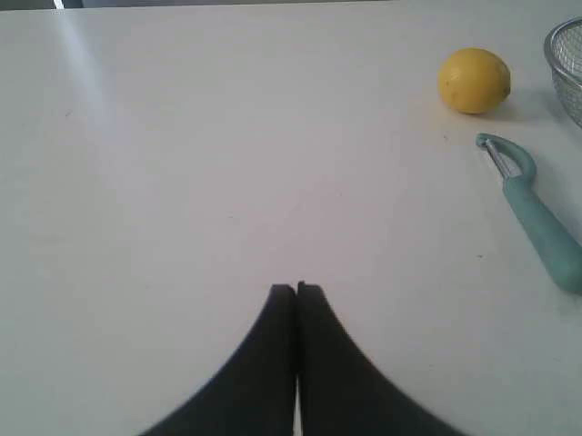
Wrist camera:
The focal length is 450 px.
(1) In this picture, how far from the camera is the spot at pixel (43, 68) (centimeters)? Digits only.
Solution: 52.5
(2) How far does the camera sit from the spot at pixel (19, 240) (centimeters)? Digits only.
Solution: 31.4
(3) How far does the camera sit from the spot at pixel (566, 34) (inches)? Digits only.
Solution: 16.1
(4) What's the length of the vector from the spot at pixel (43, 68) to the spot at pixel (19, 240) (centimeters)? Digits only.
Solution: 29.4
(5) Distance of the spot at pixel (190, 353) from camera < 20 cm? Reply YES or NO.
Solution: NO.
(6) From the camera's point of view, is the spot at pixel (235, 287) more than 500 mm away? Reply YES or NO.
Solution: NO.
